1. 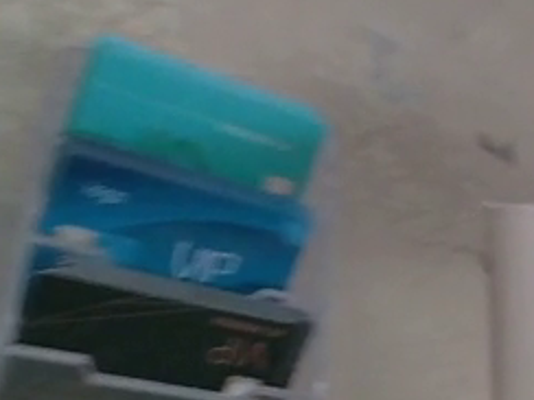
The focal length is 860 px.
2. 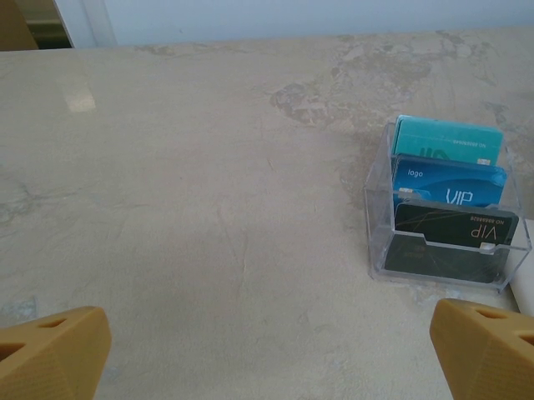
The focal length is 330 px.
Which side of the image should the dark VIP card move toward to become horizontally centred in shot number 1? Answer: Right
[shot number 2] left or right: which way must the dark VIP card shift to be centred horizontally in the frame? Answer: Left
